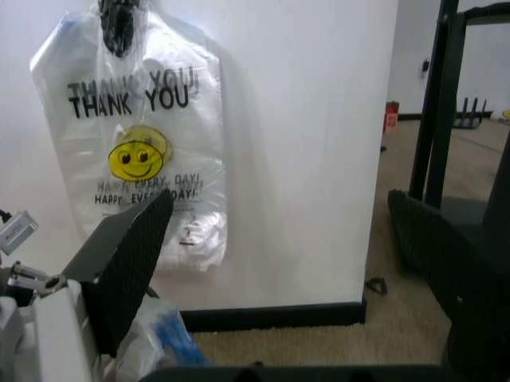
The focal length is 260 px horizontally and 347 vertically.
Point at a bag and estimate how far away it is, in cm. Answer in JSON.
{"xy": [128, 85], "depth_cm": 46.2}
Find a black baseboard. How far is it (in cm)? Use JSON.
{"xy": [324, 314], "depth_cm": 66.9}
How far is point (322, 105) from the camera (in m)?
0.524
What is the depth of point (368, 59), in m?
0.502
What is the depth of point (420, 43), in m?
2.381
